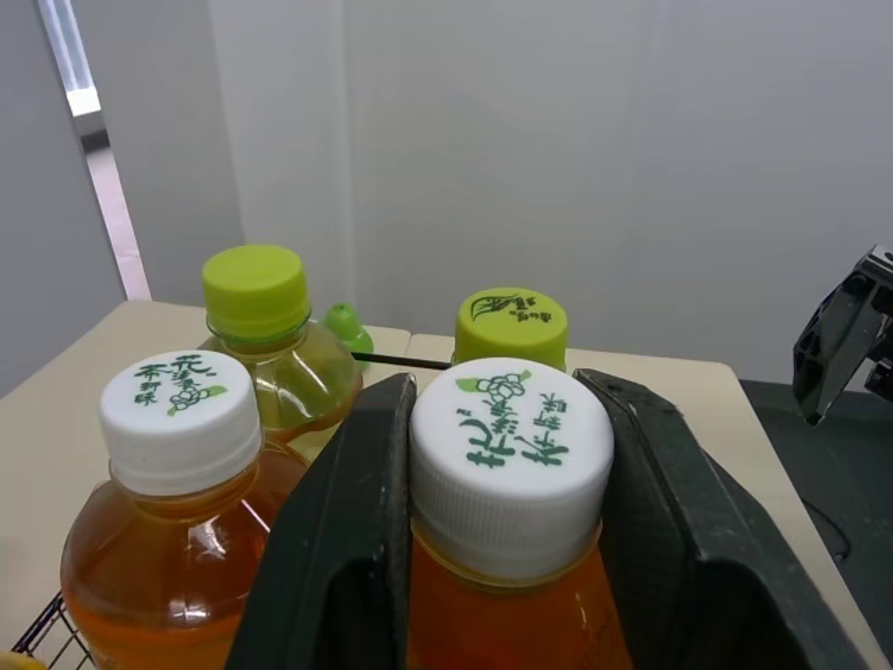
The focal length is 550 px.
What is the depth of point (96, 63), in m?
0.70
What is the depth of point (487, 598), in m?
0.08
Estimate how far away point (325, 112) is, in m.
0.98
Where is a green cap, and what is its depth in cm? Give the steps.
Location: (500, 321)
Edges: (457, 323), (567, 330)
Apparent size = √((567 - 457)² + (330 - 323)²) = 110 px
Real size ≈ 2.6 cm
Distance = focal length × real size / apparent size = 550 × 2.6 / 110 = 13.0 cm
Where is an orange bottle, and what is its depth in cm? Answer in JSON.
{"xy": [165, 543], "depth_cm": 11.6}
